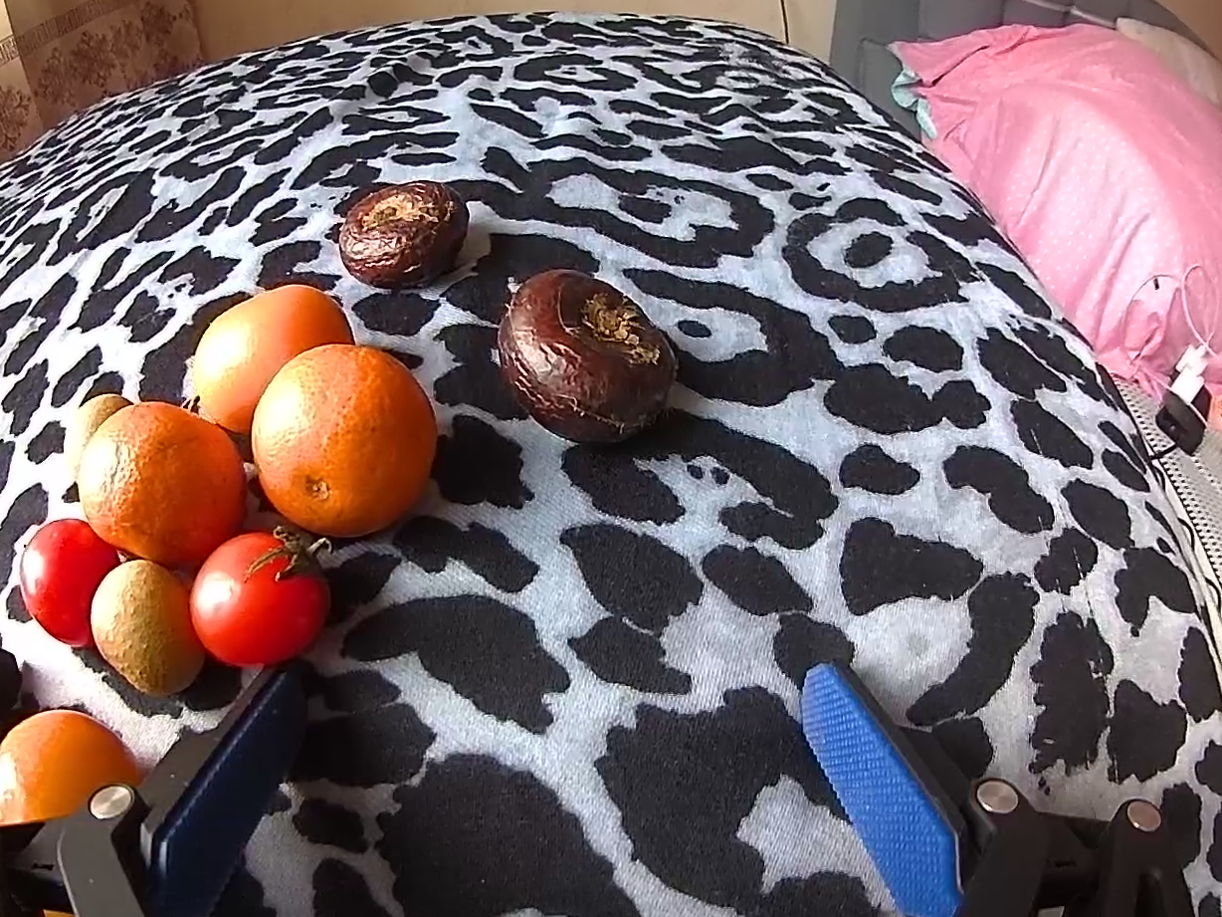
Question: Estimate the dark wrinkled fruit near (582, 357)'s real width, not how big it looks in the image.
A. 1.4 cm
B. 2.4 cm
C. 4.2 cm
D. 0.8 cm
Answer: C

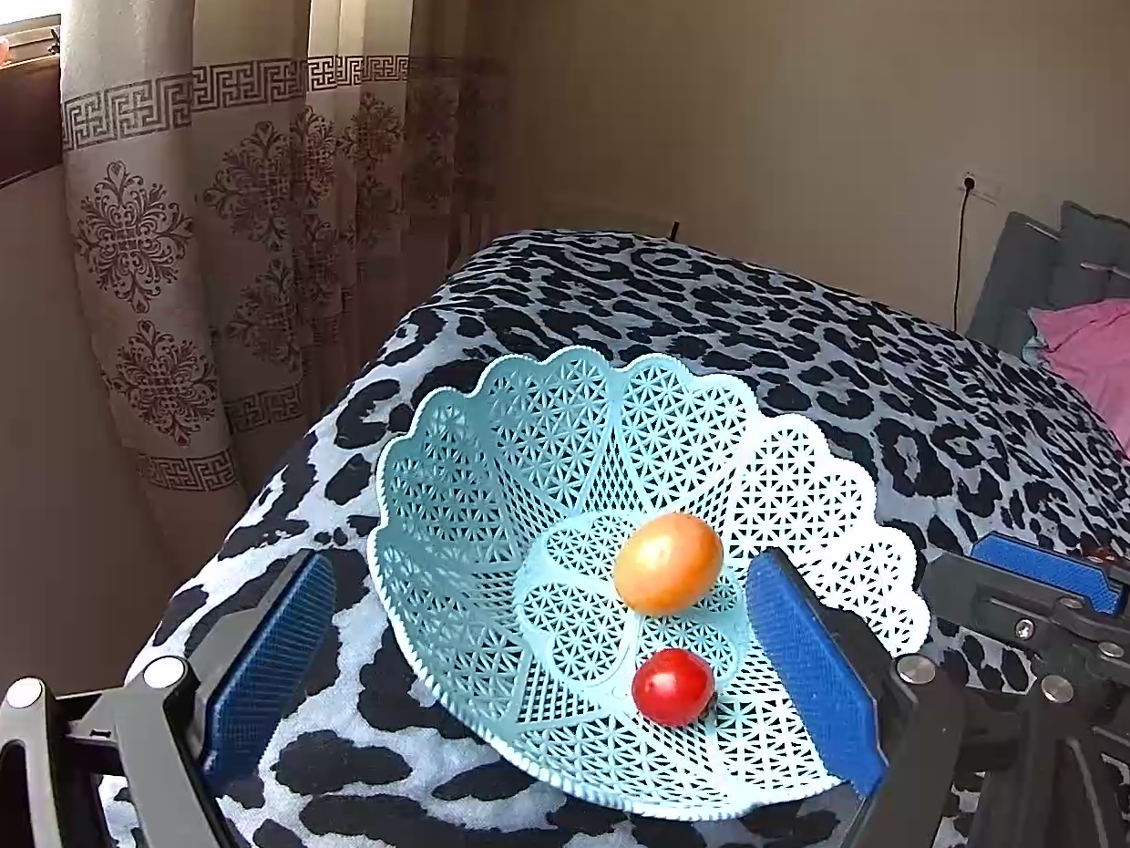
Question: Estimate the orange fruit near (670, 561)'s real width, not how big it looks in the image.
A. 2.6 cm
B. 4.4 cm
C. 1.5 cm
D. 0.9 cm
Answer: B

